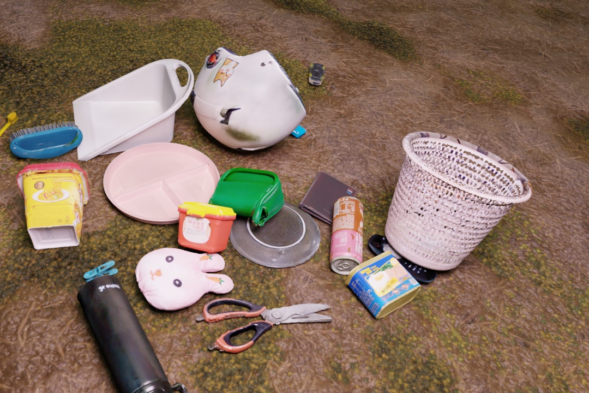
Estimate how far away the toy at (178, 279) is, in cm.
83.8
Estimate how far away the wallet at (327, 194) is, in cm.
103.0
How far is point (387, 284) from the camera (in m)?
0.841
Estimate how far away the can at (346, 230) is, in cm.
93.4
